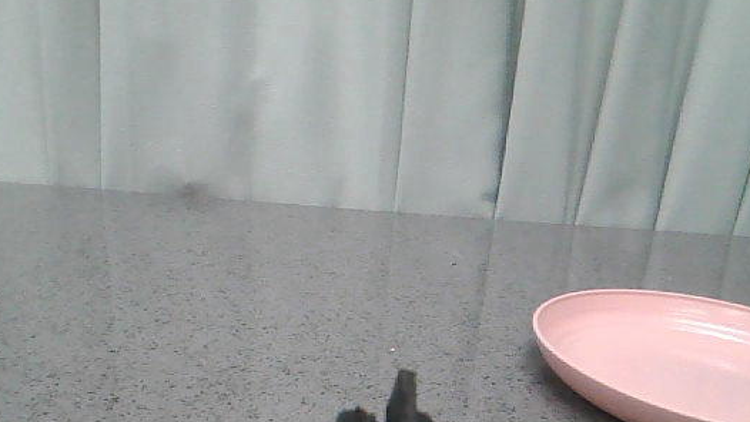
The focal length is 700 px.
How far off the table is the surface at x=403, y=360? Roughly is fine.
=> 0.00 metres.
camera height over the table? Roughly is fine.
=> 0.17 metres.
